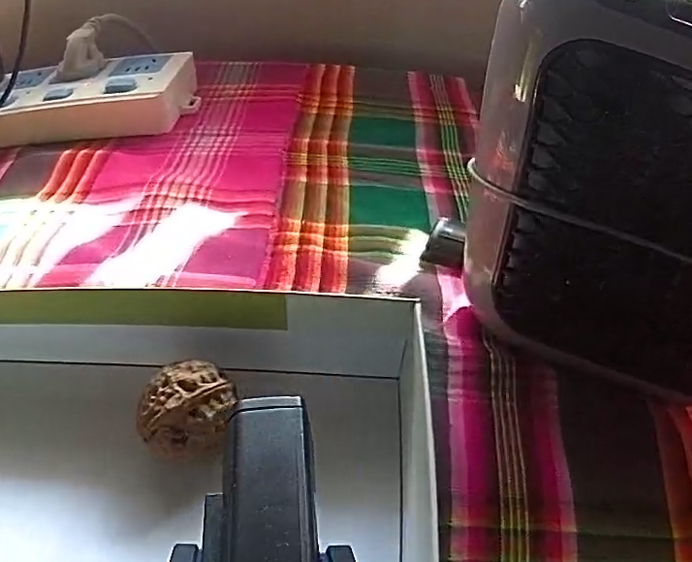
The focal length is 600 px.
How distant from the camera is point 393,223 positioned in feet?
0.86

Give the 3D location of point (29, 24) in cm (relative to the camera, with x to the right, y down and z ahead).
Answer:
(-25.4, -23.7, 43.0)

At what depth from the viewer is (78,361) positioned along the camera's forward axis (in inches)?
7.24

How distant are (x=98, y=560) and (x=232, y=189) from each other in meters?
0.18

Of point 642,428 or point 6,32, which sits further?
point 6,32

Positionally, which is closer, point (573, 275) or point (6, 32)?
point (573, 275)

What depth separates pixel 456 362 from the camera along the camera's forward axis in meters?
0.20

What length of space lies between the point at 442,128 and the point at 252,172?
0.391ft

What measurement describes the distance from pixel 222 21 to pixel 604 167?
366 mm

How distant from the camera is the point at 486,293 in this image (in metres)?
0.19

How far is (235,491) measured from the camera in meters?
0.11

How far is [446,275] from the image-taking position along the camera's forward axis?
0.23 metres

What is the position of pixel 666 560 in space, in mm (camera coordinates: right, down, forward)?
(102, 77, 149)

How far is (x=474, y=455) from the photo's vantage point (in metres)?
0.17

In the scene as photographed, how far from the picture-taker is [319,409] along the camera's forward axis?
0.18m

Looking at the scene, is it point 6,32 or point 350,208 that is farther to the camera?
point 6,32

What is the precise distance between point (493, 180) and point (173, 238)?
0.447ft

